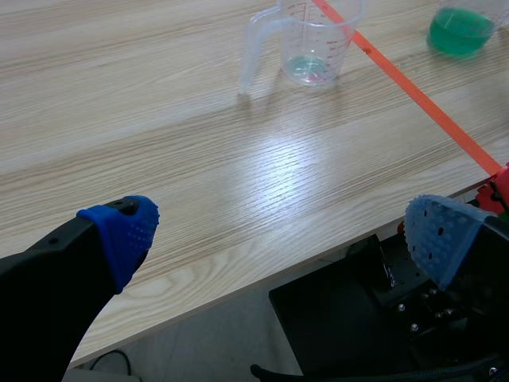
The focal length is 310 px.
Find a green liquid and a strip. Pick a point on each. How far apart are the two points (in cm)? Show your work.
Green liquid: pixel (460, 31), depth ≈ 39.8 cm
Strip: pixel (451, 127), depth ≈ 35.3 cm
Difference in the image plane ≈ 14.0 cm
Depth difference = 39.8 − 35.3 = 4.5 cm
Straight-line distance = √(difference in the image plane² + depth difference²) = √(14.0² + 4.5²) = 14.7 cm
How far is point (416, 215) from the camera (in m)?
0.108
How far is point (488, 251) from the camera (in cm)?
8.1
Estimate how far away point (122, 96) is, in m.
0.371
